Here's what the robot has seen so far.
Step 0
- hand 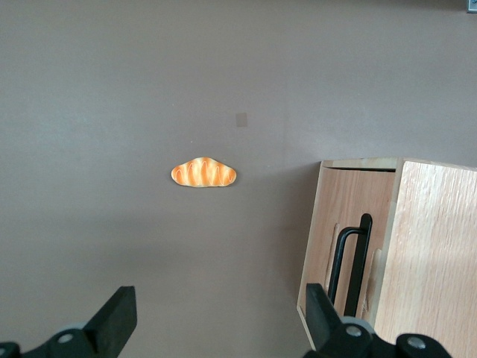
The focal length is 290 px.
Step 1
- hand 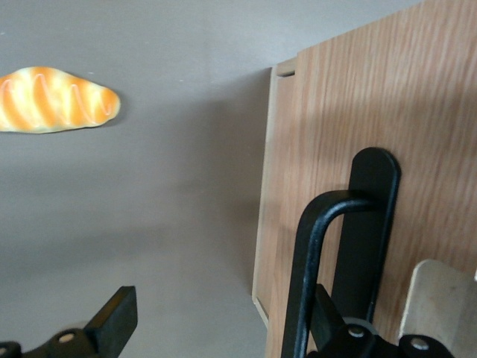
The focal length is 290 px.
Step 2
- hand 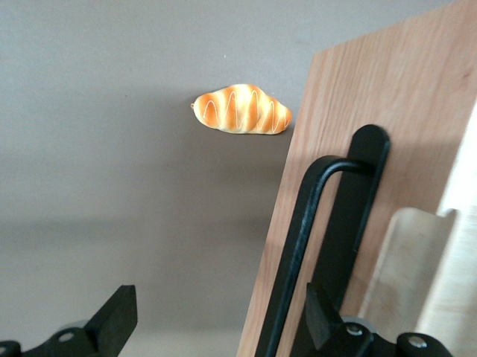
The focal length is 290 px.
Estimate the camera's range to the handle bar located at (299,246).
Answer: It's 0.157 m away.
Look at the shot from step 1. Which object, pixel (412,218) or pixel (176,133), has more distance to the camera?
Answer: I'd go with pixel (176,133).
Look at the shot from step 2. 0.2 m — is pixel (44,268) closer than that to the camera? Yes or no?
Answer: No.
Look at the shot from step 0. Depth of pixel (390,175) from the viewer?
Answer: It's about 0.334 m away.
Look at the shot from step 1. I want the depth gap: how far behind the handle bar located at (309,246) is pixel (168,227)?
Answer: 0.248 m behind.
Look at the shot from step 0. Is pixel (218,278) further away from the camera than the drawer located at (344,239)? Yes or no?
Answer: Yes.
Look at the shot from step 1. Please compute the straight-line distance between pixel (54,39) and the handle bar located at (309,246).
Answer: I'd say 0.330 m.
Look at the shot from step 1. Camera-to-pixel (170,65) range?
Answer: Estimated at 0.334 m.
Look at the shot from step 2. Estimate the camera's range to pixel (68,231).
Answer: Close to 0.365 m.
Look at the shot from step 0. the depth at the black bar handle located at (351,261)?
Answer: Close to 0.414 m.
